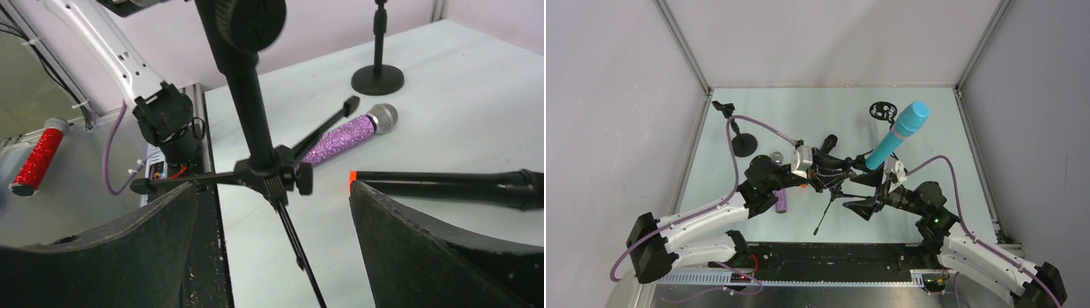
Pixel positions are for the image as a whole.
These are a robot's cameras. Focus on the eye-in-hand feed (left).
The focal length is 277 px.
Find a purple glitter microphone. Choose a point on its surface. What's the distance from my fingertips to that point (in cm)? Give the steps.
Where the fingertips would meet: at (273, 187), depth ≈ 14.9 cm
Purple glitter microphone: at (350, 134), depth ≈ 45.3 cm
Forward = object depth - fingertip depth = 45.3 - 14.9 = 30.4 cm
Right of the fingertips ≈ 12.5 cm
Down from the fingertips ≈ -5.0 cm
Total distance = √(forward² + right² + down²) = √(30.4² + 12.5² + (-5.0)²) = 33.2 cm
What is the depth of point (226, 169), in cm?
50.3
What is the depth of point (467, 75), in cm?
56.3
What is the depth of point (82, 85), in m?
0.691
